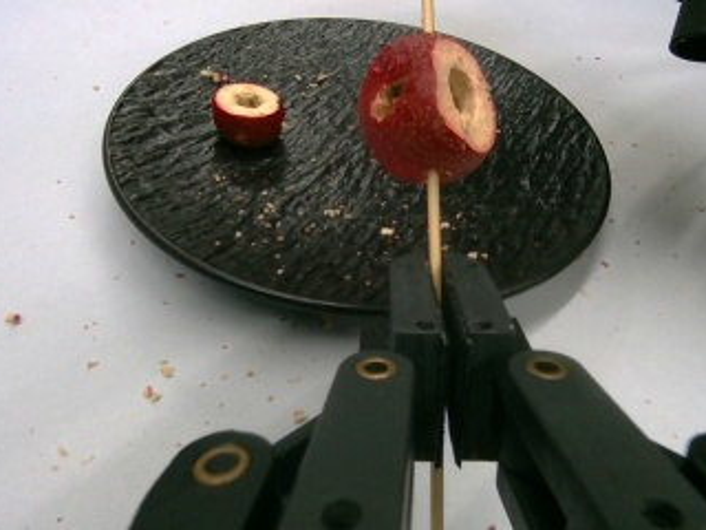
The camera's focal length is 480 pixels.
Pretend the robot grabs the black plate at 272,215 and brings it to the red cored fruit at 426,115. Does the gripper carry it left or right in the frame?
Right

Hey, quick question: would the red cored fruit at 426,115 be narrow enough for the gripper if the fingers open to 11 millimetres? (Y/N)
N

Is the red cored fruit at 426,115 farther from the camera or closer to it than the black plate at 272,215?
Closer

